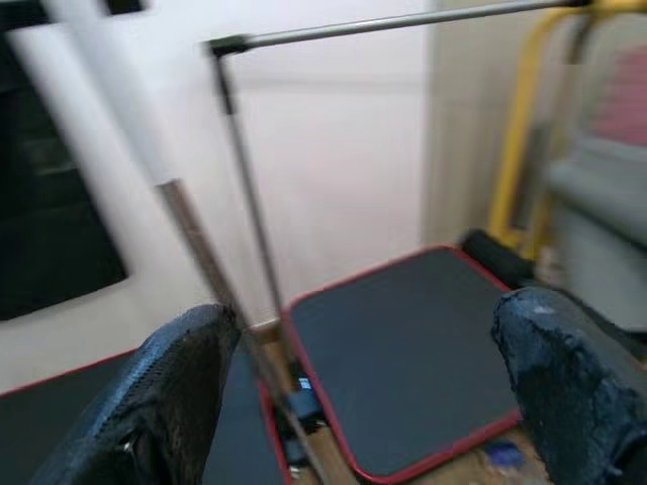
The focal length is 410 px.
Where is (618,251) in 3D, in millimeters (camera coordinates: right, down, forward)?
(674, 27, 939)

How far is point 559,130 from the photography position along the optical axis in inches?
39.05

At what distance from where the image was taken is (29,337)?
0.948 m

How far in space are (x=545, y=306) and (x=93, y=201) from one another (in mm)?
833

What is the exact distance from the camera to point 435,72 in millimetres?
915

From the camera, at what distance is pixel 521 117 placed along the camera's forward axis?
1011 millimetres

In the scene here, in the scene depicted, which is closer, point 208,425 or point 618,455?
point 618,455

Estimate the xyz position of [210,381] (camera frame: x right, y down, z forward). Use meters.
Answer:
(-0.024, 0.030, 0.088)

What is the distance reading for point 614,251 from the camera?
942 millimetres

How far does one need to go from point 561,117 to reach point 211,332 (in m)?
1.113

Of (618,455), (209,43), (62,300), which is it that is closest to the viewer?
(618,455)

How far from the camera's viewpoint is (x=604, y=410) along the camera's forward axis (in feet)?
0.213

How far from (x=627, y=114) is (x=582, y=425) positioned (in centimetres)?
116.1

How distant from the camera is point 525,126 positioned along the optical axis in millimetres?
1027

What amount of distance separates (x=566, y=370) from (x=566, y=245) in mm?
1118

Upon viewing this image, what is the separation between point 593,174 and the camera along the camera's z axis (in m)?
0.947

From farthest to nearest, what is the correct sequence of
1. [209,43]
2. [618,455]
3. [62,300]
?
[62,300]
[209,43]
[618,455]

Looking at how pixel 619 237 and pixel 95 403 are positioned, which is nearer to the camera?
pixel 95 403

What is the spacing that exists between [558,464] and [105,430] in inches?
3.04

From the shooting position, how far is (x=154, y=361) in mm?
73

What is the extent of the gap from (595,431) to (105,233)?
88.1cm

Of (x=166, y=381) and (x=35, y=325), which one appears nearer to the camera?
(x=166, y=381)

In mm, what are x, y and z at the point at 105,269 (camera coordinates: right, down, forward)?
(-452, 62, 855)
